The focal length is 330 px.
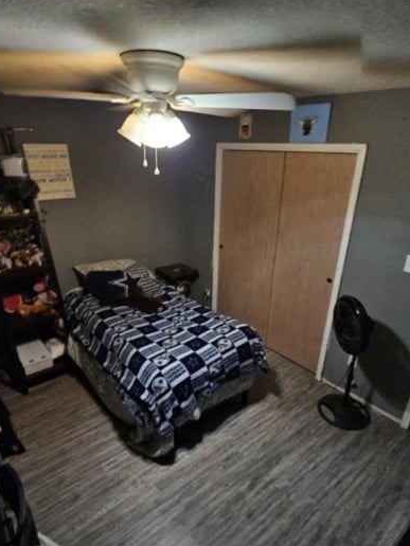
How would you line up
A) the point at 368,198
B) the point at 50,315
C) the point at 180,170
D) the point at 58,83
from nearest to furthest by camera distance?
1. the point at 58,83
2. the point at 368,198
3. the point at 50,315
4. the point at 180,170

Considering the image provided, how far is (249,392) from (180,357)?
3.18ft

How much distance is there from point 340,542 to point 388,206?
6.87 feet

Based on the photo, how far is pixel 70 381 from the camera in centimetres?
291

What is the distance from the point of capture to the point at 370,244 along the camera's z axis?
8.01 ft

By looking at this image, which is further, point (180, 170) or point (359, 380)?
point (180, 170)

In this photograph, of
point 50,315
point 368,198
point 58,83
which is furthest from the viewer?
point 50,315

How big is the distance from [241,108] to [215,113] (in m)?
0.50

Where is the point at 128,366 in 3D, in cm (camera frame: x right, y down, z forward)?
(-51, 64, 217)

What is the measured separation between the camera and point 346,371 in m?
2.74

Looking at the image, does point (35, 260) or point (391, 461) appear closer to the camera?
point (391, 461)

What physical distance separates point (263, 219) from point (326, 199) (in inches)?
26.0

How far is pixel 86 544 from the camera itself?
5.43 feet

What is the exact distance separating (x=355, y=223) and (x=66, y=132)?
257 cm

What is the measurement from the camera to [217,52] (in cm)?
130

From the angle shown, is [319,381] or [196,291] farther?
[196,291]

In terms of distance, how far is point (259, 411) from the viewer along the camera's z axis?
8.56 feet

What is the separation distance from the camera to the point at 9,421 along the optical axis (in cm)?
221

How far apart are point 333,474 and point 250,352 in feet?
3.14

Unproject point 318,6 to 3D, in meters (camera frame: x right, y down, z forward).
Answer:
(0.29, -0.67, 0.87)

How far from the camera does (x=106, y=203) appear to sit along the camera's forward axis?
337cm

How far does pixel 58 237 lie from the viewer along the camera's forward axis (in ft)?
10.4

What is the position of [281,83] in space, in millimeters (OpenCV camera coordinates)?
(440, -1084, 1956)
